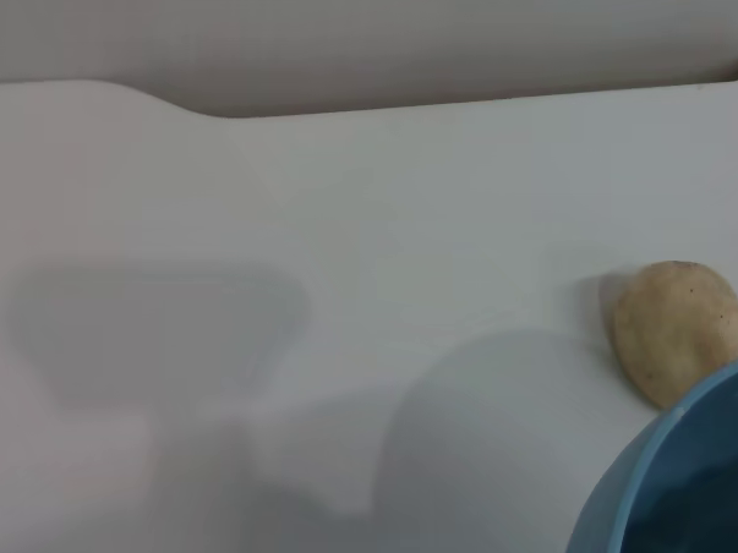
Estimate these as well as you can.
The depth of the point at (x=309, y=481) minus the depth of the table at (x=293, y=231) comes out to -0.045 m.
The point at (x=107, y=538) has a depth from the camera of 0.234 m.
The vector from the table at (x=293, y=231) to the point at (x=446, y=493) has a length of 0.119 m.
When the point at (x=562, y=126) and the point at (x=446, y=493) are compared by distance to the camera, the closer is the point at (x=446, y=493).
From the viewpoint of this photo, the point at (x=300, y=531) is 0.251 m away.
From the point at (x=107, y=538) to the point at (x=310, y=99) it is 0.215 m.
